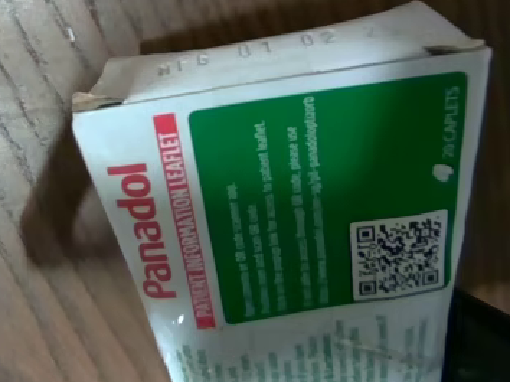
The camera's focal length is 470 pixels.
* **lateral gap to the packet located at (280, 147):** Right by 1.3 centimeters.
